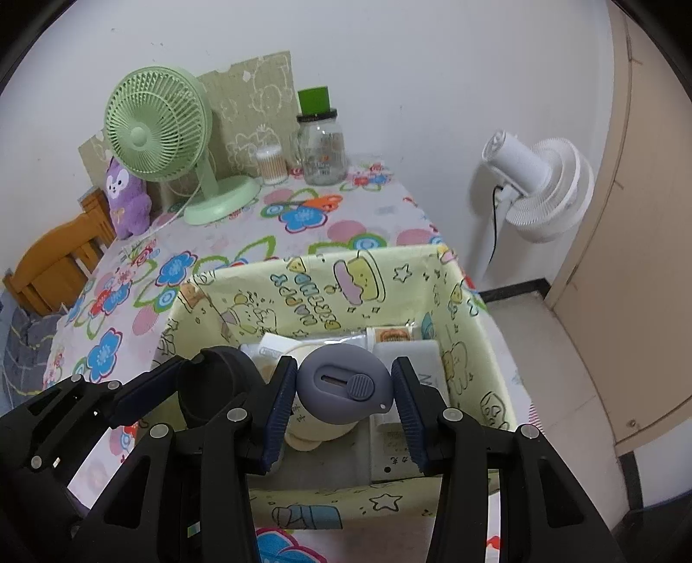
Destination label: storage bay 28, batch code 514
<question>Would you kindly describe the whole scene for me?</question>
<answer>A black gripper is holding a rounded grey gadget above a pale yellow bin decorated with cartoon drawings, which has several light-coloured items inside. The bin sits on a table with a flowery cloth, along with a pale green fan, a purple plush toy and a glass jar. A white fan, a plain wall and a door can be seen to the right.</answer>
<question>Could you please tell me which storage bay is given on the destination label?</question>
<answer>The destination label gives storage bay 28.</answer>
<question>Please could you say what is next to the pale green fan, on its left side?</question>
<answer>A purple plush toy</answer>
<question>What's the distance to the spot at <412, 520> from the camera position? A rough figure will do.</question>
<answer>approximately 3 inches</answer>
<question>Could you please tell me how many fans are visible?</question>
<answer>Two fans</answer>
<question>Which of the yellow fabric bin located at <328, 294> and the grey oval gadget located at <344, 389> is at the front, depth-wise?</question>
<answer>the grey oval gadget</answer>
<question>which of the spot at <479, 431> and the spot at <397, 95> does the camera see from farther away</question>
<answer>the spot at <397, 95></answer>
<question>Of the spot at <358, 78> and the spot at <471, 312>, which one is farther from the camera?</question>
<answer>the spot at <358, 78></answer>
